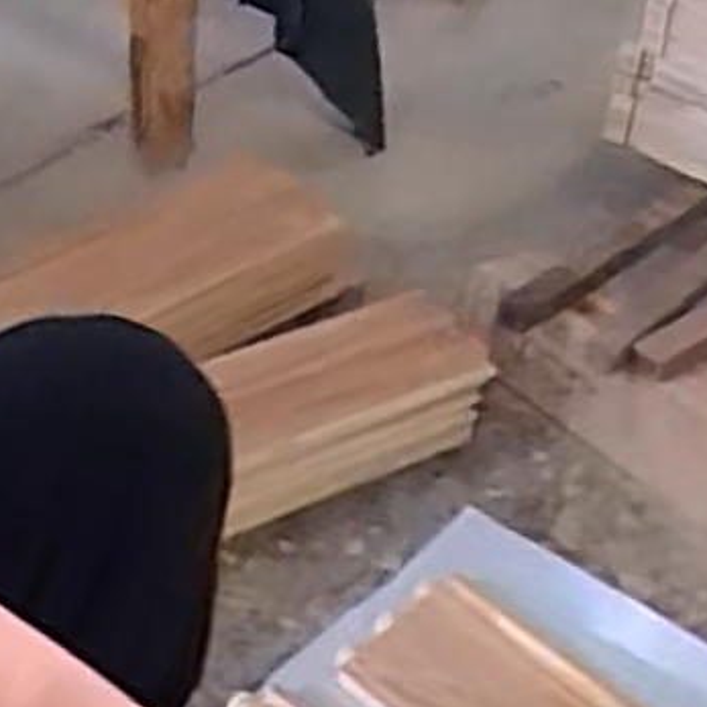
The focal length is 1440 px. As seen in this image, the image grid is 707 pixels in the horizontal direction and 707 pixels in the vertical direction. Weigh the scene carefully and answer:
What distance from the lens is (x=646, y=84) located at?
117.0 cm

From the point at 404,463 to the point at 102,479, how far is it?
518 millimetres

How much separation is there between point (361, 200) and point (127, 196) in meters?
0.254

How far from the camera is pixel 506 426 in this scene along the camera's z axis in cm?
111.9

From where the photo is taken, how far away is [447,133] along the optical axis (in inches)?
59.66

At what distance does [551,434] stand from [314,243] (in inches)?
9.91

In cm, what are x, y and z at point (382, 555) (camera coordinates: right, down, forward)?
(2.0, 14.4, 103.4)

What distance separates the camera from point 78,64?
1.440 m

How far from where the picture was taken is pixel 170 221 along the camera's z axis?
4.140 ft

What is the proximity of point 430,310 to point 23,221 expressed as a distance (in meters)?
0.433

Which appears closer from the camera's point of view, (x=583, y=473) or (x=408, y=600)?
(x=408, y=600)

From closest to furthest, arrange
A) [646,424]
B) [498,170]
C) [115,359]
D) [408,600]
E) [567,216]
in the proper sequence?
[115,359] → [408,600] → [646,424] → [567,216] → [498,170]

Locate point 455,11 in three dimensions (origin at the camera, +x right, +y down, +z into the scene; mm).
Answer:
(113, -381, 1596)

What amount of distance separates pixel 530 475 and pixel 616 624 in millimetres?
147

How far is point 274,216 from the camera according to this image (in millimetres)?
1218

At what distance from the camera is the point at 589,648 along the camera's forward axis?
0.974 metres

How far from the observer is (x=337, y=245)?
118.5cm

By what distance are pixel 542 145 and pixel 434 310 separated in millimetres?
462

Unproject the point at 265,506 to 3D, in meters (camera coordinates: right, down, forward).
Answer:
(-0.064, 0.111, 1.046)

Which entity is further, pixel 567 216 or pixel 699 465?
pixel 567 216

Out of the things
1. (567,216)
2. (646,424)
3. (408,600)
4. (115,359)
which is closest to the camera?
(115,359)

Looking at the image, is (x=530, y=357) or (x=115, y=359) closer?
(x=115, y=359)

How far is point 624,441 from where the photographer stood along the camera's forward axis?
1.090 meters
